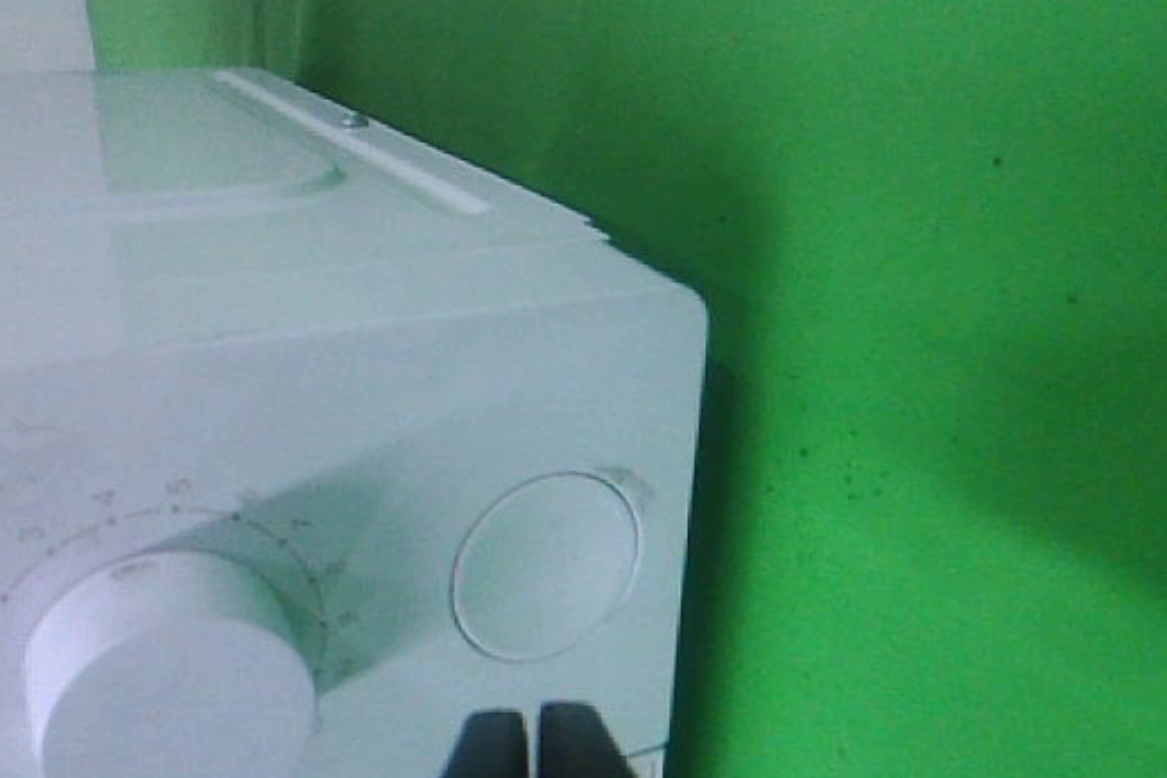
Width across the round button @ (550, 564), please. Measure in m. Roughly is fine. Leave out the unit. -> 0.03
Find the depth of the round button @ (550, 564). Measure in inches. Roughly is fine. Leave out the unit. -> 7
